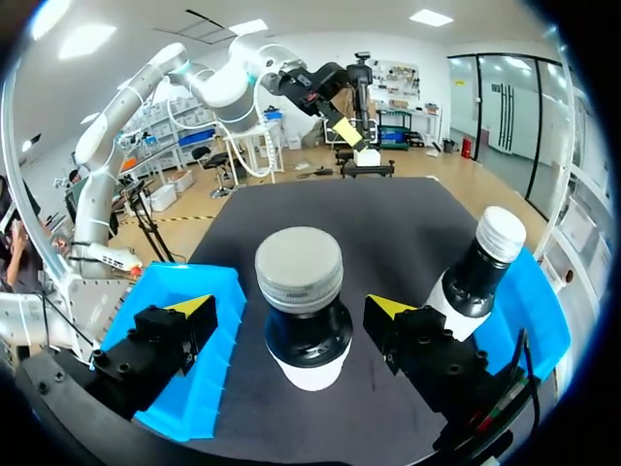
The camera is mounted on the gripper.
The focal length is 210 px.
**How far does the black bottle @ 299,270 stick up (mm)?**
197

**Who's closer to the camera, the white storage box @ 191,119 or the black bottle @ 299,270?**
black bottle

